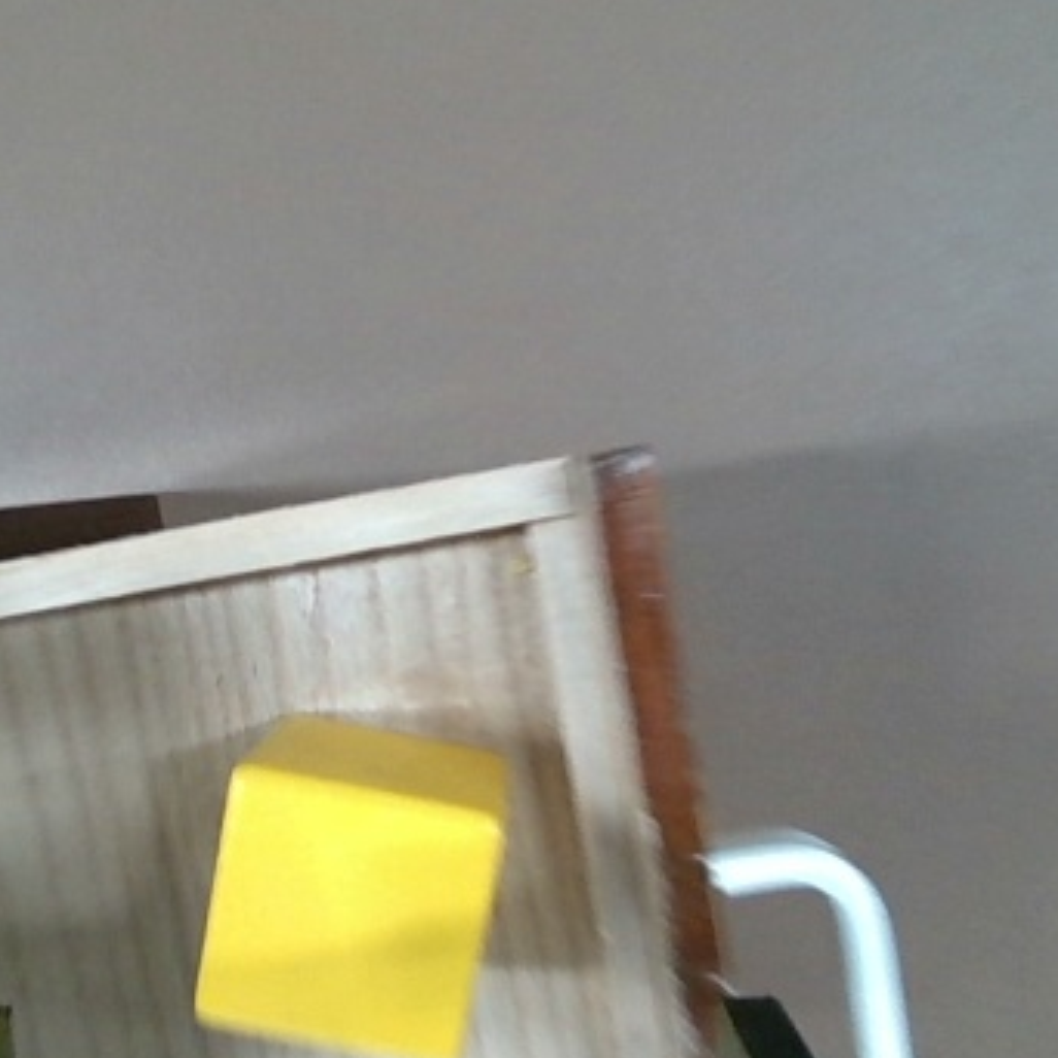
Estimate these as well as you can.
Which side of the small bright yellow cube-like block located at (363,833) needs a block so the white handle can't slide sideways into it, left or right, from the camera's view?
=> right
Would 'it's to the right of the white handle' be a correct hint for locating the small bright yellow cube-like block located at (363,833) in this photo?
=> no
